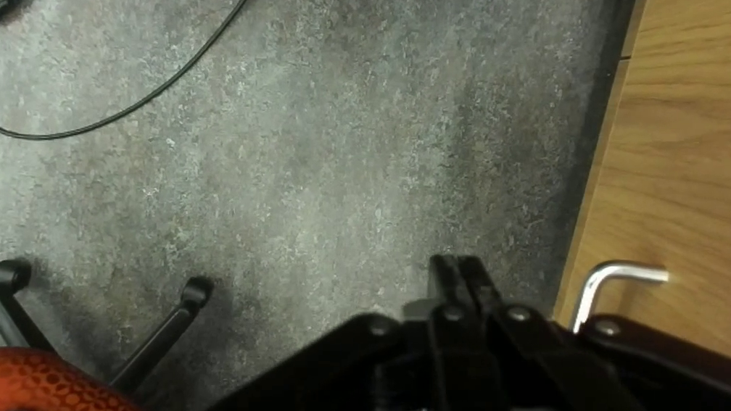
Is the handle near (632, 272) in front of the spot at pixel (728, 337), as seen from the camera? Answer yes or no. no
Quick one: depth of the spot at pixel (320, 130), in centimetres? 99.2 cm
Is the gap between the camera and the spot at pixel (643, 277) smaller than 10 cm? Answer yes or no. no
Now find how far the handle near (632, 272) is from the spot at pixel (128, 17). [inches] 37.9 in
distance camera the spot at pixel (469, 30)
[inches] 37.6 in
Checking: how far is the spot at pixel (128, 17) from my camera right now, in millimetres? 939 mm
